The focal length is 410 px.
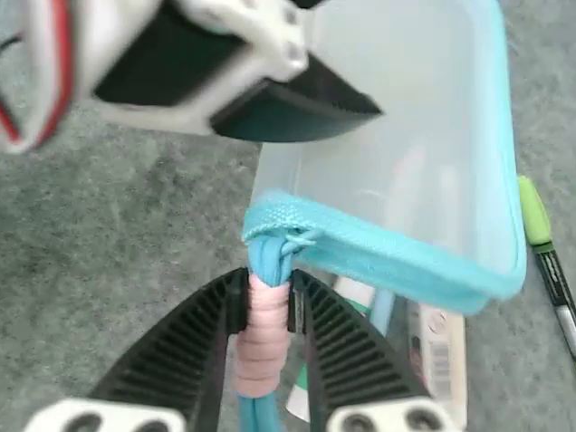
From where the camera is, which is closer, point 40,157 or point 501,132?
point 40,157

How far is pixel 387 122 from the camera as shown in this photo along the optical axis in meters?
0.233

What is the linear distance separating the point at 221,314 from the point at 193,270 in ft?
0.326

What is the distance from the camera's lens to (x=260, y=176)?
0.218 metres

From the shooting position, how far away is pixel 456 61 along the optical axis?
25.0 cm

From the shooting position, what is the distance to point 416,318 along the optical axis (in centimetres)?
21.4

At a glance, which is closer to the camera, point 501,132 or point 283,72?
point 283,72

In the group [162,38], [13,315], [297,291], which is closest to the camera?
[162,38]

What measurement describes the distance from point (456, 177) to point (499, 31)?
10.4cm

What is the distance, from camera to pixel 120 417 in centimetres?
7.2

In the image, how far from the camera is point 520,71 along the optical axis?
0.260 metres

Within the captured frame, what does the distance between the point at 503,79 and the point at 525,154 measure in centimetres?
4.8

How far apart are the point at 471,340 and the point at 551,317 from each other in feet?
0.182

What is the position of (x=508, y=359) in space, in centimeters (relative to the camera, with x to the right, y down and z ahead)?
(12.4, 8.1, 22.9)

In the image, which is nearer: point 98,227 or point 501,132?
point 98,227

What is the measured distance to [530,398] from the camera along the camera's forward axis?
0.227 m

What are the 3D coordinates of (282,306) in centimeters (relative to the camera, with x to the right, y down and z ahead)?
(-0.2, 2.8, 12.6)

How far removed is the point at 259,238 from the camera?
0.127 meters

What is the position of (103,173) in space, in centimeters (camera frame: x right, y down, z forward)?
(-9.1, -2.1, 20.4)

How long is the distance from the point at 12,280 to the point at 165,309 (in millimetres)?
69

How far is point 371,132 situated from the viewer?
22.9 centimetres

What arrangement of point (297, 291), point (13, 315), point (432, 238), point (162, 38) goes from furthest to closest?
1. point (432, 238)
2. point (13, 315)
3. point (297, 291)
4. point (162, 38)

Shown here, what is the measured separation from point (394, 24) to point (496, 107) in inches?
3.09
